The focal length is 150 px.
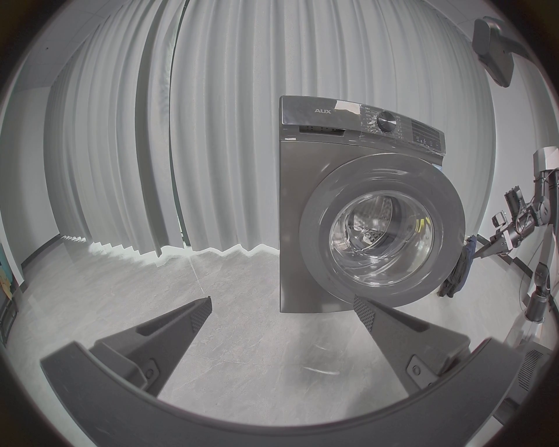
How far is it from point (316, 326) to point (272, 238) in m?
0.641

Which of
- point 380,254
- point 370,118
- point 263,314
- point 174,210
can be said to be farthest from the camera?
point 174,210

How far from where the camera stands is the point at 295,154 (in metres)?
0.377

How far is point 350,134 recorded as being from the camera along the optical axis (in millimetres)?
342

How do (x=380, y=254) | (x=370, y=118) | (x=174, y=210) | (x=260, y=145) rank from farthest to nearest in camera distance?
1. (x=174, y=210)
2. (x=260, y=145)
3. (x=380, y=254)
4. (x=370, y=118)

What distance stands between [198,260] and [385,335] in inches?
46.47

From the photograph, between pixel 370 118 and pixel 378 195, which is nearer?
pixel 370 118

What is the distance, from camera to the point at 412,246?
0.438 metres

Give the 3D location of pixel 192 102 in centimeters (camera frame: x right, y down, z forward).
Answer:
(-54.4, -76.6, 71.2)

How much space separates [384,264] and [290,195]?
42.8 centimetres

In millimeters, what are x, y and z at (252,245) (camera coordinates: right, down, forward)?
(-198, 165, 1118)

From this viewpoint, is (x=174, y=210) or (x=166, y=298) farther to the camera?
(x=174, y=210)

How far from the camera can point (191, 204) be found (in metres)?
0.968

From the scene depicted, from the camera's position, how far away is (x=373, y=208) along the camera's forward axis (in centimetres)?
46.2

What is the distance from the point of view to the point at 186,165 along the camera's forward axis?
86.6 centimetres

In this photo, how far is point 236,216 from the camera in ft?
3.405

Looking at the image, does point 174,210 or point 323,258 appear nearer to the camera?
point 323,258

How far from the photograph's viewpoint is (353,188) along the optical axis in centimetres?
39.0

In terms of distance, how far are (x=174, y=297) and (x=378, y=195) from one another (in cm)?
106.7

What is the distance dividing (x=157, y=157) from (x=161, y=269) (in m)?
0.778

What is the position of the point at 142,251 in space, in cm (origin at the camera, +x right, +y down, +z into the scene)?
(-105.7, 21.4, 91.8)

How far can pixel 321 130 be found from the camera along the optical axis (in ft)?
1.136

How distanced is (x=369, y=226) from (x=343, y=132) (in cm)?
33.2
